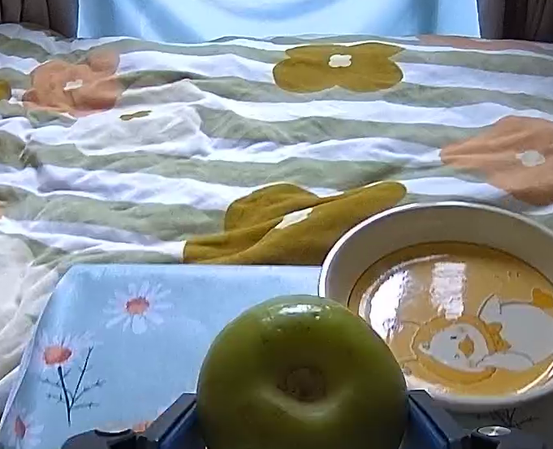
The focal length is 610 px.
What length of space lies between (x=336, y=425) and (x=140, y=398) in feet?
0.951

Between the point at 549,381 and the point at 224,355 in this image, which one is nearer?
the point at 224,355

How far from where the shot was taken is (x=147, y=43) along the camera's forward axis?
53.24 inches

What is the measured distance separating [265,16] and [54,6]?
0.607 metres

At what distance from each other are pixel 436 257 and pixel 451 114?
2.162ft

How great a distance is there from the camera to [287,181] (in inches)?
36.00

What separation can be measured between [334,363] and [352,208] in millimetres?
684

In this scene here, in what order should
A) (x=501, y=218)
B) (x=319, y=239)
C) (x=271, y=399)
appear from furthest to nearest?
(x=319, y=239)
(x=501, y=218)
(x=271, y=399)

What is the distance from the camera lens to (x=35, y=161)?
1.039m

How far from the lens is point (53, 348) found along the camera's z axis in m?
0.416

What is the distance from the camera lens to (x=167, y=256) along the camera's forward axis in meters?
0.784

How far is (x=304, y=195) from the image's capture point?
875 mm

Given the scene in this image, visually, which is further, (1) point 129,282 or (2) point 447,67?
(2) point 447,67

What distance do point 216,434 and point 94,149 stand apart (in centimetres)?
98.7

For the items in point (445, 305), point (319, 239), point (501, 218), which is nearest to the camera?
point (445, 305)

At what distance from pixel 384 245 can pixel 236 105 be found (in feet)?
2.351

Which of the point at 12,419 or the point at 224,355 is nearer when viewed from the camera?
the point at 224,355

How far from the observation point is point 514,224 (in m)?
0.446

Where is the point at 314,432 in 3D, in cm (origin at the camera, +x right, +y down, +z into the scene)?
(0.7, 4.1, 11.5)

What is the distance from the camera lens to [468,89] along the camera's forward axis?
1105 mm

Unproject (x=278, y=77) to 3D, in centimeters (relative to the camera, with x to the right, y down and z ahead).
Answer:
(0.3, -29.4, 118.7)

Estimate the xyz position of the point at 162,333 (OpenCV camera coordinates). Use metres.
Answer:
(-0.082, 0.077, 0.426)

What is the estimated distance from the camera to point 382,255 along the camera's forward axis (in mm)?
458
